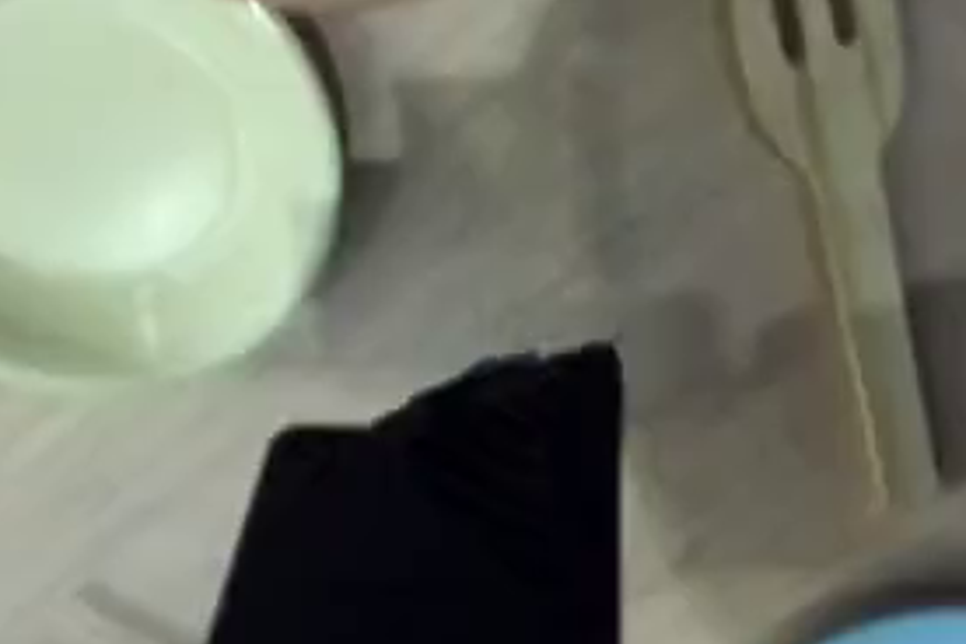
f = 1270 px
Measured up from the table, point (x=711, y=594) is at 0.0 centimeters.
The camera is 19.5 centimeters above the table.
